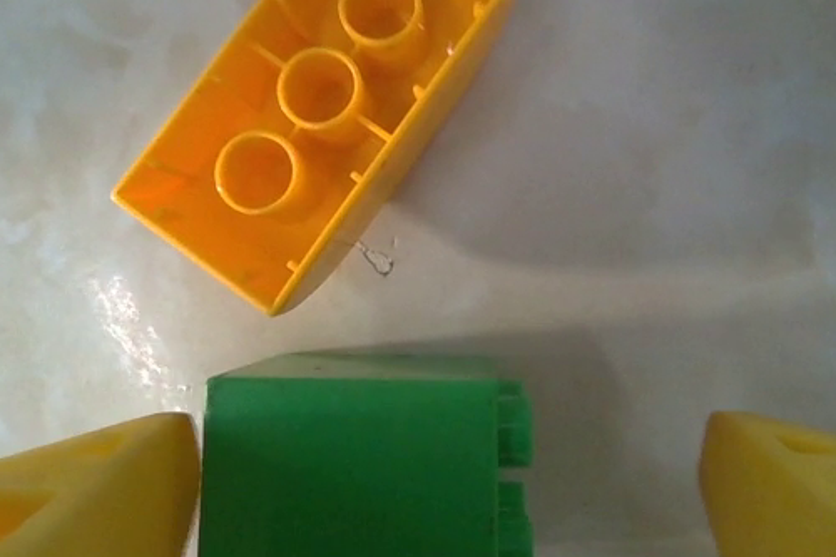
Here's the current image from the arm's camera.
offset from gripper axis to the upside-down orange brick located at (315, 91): 0.022 m left / 0.042 m up
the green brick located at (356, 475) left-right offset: 0.012 m left
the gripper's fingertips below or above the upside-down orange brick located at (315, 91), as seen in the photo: below
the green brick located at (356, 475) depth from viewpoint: 0.083 m
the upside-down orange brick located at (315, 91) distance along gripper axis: 0.033 m
